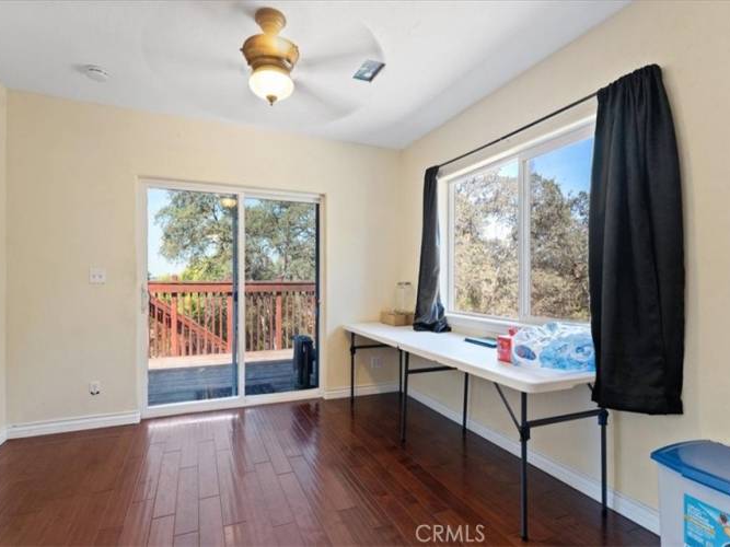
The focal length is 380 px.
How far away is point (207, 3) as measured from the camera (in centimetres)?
183

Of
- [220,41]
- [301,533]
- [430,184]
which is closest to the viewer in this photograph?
[301,533]

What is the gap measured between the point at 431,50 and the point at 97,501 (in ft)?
10.4

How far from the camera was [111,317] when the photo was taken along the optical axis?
2.93 metres

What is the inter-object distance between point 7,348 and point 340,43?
316 centimetres

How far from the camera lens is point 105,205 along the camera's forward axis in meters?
2.91

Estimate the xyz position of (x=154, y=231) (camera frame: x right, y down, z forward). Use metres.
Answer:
(-1.82, -0.37, 3.16)

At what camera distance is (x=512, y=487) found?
7.28 ft

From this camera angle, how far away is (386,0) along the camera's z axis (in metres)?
1.88

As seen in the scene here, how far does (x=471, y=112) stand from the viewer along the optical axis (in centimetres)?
305

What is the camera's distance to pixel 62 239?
9.12 ft

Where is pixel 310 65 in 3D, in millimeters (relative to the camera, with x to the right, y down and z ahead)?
(-347, -1301, 2338)

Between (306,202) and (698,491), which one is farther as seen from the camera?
(306,202)

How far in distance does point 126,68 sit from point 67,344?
6.81ft

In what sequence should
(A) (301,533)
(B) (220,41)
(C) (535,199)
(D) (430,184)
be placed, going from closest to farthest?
(A) (301,533) < (B) (220,41) < (C) (535,199) < (D) (430,184)

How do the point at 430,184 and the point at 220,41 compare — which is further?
the point at 430,184

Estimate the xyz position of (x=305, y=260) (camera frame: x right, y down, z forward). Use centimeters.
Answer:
(-61, -13, 377)

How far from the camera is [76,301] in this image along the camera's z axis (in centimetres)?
282

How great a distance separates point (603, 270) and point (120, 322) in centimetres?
334

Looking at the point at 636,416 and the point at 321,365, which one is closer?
the point at 636,416

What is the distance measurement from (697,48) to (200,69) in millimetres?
2590

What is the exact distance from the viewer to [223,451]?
2542 millimetres

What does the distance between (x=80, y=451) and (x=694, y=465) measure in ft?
11.0
